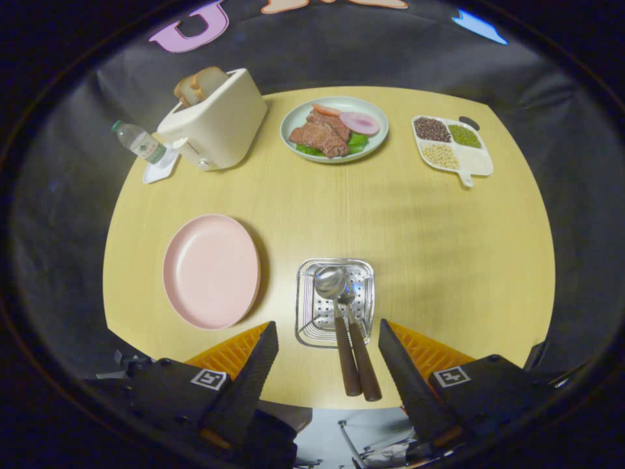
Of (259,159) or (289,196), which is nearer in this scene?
(289,196)

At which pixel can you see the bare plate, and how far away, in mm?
(211, 270), 337 mm

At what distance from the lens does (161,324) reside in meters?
0.332

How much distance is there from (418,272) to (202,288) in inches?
14.11

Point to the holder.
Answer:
[305, 306]

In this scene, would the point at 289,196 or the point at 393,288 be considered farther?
the point at 289,196

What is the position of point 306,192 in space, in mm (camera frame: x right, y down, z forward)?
(-11, -81, 351)

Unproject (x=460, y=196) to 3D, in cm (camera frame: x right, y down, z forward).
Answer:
(25.0, -7.9, 29.5)

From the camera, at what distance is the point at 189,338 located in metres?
0.313

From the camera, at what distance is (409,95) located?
38.2 cm

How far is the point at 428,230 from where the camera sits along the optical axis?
0.963 ft

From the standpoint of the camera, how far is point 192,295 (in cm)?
33.1

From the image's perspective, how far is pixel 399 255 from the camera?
293 millimetres

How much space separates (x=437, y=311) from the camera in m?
0.256

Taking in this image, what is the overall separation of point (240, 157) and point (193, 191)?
136 millimetres

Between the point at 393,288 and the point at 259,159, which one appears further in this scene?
the point at 259,159

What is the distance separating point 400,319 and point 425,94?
59.7cm

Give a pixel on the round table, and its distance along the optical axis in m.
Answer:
[432, 260], 0.279 m

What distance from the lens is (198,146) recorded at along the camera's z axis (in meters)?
0.303

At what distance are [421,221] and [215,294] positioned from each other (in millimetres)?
364
